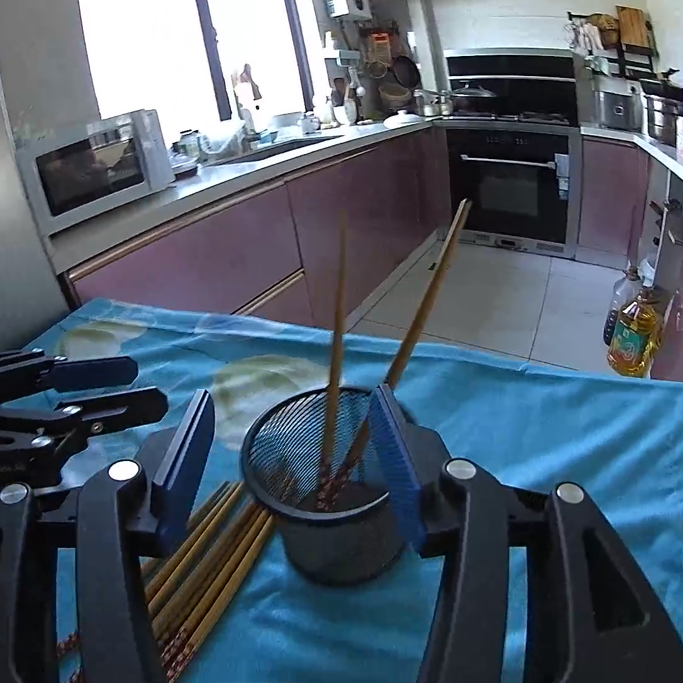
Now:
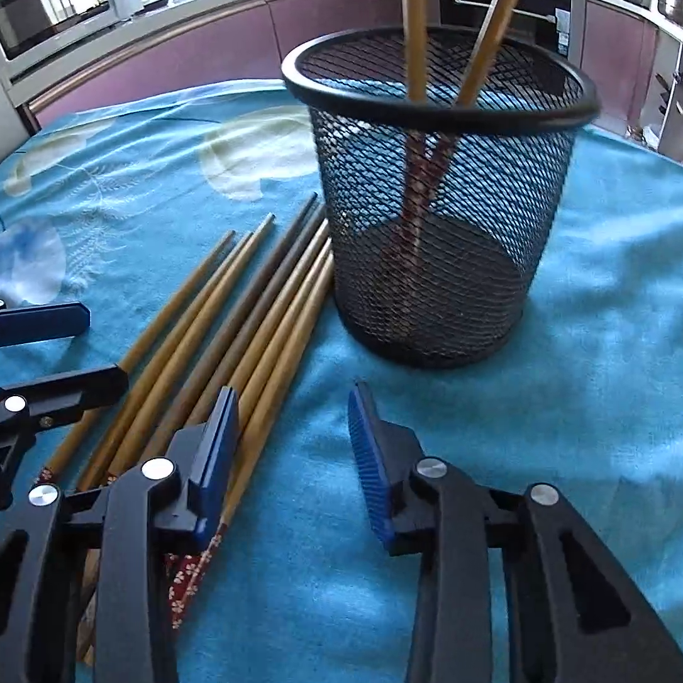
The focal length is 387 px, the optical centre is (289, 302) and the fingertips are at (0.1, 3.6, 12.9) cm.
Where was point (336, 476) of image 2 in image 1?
[272, 636]
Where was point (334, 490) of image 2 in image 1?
[270, 643]
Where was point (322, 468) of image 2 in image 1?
[263, 630]
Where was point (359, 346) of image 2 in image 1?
[293, 569]
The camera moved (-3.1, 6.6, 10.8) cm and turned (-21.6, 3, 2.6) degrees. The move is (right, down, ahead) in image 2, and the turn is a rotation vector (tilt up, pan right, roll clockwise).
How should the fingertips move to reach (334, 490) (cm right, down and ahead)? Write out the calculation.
Match in image 1: (270, 643)
Lens distortion: too large to triangulate
Estimated depth: about 11.3 cm
Right of the camera: about 1.4 cm
Down from the camera: about 6.0 cm
From the fingertips = (right, down, depth) - fingertips = (1.4, 6.0, 11.3) - (0.1, 3.6, 12.9) = (1.3, 2.4, -1.6) cm
Would closing now pinch that exact spot? no
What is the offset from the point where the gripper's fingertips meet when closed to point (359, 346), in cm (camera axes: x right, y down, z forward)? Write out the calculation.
Match in image 1: (293, 569)
Lens distortion: large, but it mostly cancels out here
Corrected for the turn = (293, 569) rotated by (21.6, -3, -2.6) degrees = (281, 391)
Shift in x = 281 - 359 = -78 px
Pixels from centre = 281 - 289 = -8 px
Depth = (focal length * move right - pixels from centre * move ahead) / shift = (387 * (-3.1) - (-8) * 10.8) / (-78) = (-1199.7 - (-86.4)) / (-78) = -1113.3 / (-78) = 14.3 cm
Right of the camera = (x - centre x) * depth / focal length = (359 - 289) * 14.3 / 387 = 2.6 cm
Down from the camera = (y - centre y) * depth / focal length = (346 - 302) * 14.3 / 387 = 1.6 cm
From the fingertips = (right, down, depth) - fingertips = (2.6, 1.6, 14.3) - (0.1, 3.6, 12.9) = (2.5, -2.0, 1.4) cm
Would closing now pinch that exact spot? no
